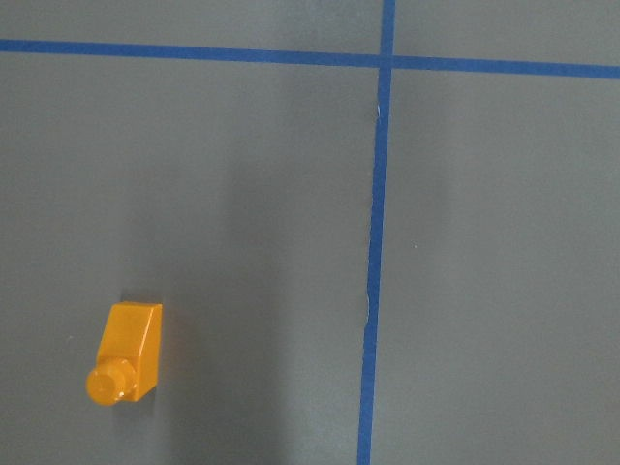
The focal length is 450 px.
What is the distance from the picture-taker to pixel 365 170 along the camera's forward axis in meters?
0.348

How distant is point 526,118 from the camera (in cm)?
34.6

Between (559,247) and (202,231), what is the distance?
27.5cm

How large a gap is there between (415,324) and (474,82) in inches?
7.58

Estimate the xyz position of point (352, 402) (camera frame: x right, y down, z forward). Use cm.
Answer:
(3.1, 13.1, 34.3)

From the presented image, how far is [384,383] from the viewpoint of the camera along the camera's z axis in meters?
0.343

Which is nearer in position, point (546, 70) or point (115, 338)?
point (115, 338)

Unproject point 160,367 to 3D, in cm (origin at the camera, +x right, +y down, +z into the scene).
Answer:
(-11.7, 10.6, 34.7)

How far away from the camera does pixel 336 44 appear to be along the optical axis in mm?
351

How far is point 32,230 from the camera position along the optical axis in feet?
1.156

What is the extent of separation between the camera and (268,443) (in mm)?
344

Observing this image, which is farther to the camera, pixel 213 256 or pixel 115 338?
pixel 213 256

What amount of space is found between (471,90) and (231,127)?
0.189 m

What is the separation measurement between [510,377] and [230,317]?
0.720 ft

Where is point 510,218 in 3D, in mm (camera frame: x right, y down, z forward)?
(153, -10, 345)

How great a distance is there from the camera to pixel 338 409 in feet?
1.127

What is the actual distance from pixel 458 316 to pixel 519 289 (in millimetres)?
51

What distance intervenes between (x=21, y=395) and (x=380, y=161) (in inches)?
13.17

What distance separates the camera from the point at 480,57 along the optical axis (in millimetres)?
348

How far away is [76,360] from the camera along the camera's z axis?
0.349 meters
